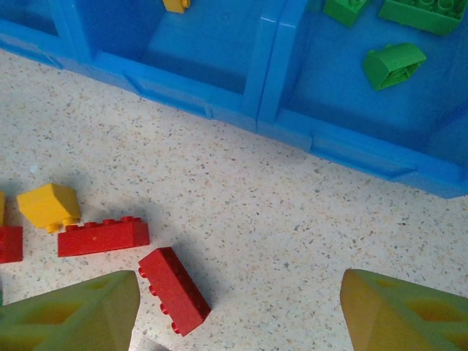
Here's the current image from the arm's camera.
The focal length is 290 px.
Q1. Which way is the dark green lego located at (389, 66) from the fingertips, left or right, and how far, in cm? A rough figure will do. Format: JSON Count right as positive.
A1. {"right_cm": 12}

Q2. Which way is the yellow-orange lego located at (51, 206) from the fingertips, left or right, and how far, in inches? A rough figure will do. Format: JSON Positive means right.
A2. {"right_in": -6}

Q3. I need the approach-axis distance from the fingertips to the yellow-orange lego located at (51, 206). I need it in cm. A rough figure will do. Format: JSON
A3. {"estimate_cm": 13}

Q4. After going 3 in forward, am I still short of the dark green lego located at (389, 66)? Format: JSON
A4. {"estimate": true}

